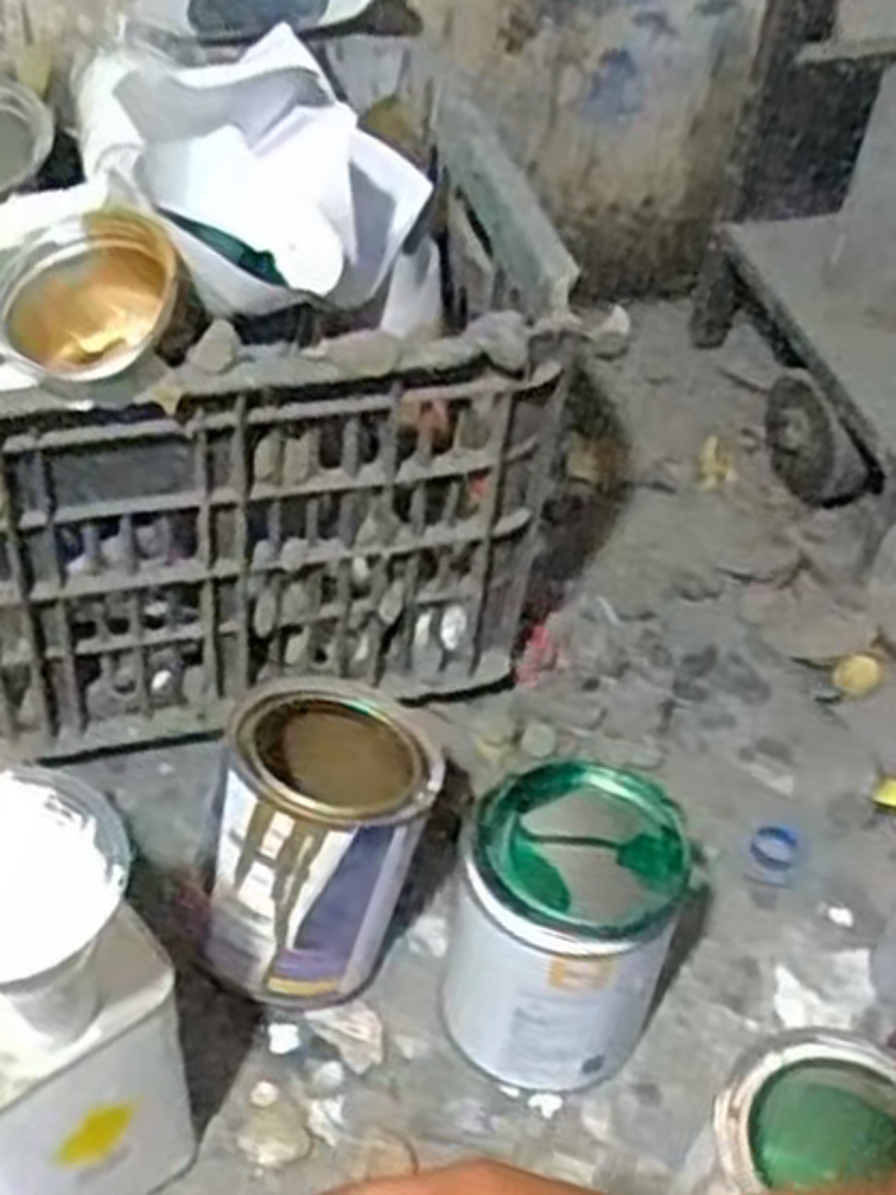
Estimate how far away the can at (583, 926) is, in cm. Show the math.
Edges: (567, 759), (567, 1094)
Actual size ≈ 16.8 cm
Apparent size = 1094 - 759 = 335 px
Focal length ≈ 1520 px
Depth = focal length * actual size / apparent size = 1520 * 16.8 / 335 = 76.2 cm
